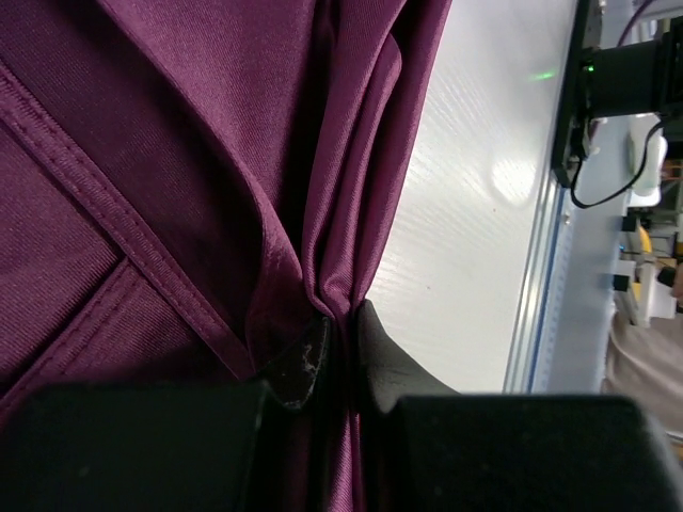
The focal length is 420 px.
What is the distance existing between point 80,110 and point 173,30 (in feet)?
0.103

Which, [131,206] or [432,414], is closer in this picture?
[432,414]

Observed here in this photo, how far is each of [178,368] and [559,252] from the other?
1.354ft

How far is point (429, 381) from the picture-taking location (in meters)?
0.083

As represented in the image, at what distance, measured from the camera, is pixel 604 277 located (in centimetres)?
70.3

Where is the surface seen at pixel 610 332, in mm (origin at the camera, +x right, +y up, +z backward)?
(600, -169, -943)

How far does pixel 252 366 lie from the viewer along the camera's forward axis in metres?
0.127

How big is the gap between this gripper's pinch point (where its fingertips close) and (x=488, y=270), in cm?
16.7

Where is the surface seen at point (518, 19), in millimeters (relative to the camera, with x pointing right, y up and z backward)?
(117, 163, -283)

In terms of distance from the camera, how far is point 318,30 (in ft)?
0.451

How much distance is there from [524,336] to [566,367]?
0.645 feet

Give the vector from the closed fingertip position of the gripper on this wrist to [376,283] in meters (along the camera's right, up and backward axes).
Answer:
(0.014, 0.008, -0.032)

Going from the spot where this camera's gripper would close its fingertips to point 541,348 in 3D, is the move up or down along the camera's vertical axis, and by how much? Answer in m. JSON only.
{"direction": "down", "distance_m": 0.069}

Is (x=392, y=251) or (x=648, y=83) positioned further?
(x=648, y=83)

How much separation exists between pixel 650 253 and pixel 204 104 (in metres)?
0.990

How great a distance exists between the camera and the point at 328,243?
0.427 feet

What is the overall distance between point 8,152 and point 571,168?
440 millimetres

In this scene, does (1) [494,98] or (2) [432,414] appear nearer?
(2) [432,414]

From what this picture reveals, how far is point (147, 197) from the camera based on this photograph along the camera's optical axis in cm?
10.1

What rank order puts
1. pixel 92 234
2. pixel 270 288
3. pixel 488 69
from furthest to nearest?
pixel 488 69, pixel 270 288, pixel 92 234

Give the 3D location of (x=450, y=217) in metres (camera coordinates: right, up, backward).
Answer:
(0.057, 0.023, -0.231)

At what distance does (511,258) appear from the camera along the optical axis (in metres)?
0.321

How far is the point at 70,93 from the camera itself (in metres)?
0.086

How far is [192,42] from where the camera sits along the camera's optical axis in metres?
0.107

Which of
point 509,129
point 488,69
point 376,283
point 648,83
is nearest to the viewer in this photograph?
point 376,283

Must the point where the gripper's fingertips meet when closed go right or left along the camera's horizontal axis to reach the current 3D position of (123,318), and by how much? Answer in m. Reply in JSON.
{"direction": "left", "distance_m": 0.051}
